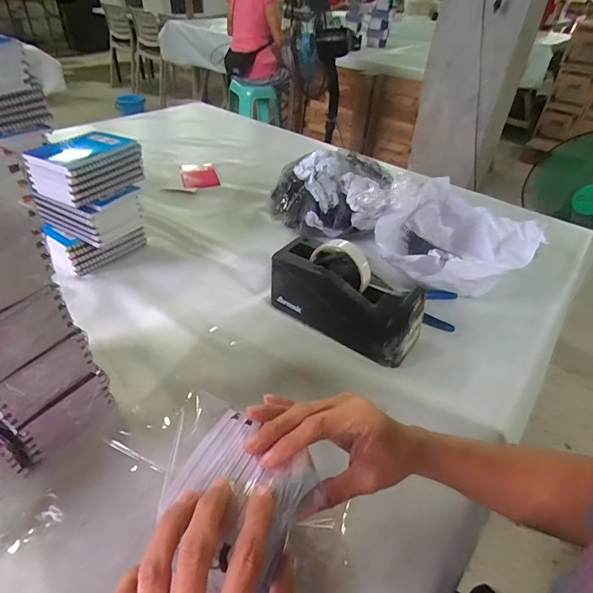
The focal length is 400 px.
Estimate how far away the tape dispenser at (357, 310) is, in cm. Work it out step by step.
Opposite edges: (272, 255), (419, 334)
Real size ≈ 22.3 cm
Apparent size = √((419 − 272)² + (334 − 255)²) = 167 px
Depth = focal length × real size / apparent size = 400 × 22.3 / 167 = 53.4 cm
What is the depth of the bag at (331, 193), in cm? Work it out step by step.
Opposite edges: (271, 193), (391, 193)
Real size ≈ 21.3 cm
Apparent size = 391 − 271 = 120 px
Depth = focal length × real size / apparent size = 400 × 21.3 / 120 = 71.0 cm
